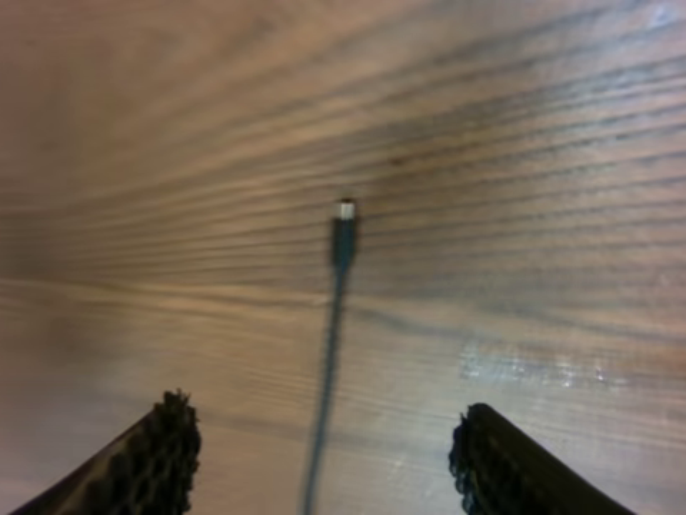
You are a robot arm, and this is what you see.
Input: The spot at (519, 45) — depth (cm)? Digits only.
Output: 16.3
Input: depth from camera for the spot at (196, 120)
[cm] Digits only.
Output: 21.2
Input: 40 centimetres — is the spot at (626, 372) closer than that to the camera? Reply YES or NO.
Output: YES
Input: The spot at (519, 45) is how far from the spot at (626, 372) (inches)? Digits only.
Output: 5.1
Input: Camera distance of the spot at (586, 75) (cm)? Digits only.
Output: 15.9
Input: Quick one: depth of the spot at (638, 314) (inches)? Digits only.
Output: 6.8
